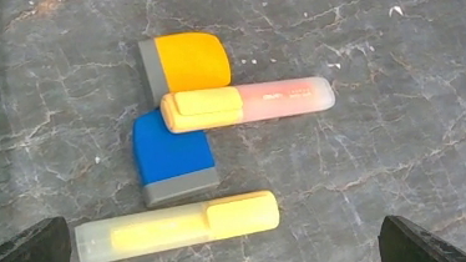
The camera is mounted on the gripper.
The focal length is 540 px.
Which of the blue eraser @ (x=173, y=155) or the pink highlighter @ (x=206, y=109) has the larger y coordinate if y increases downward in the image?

the blue eraser

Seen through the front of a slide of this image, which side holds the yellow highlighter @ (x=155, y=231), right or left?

left

